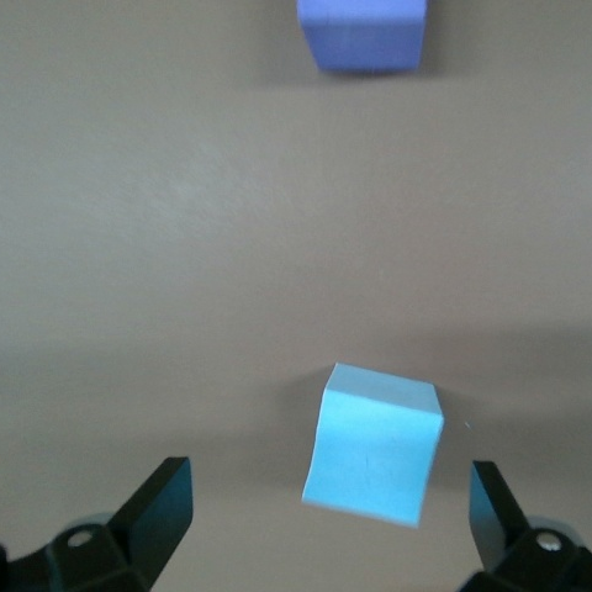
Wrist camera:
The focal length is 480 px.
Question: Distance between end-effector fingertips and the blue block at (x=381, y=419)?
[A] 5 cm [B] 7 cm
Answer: [B]

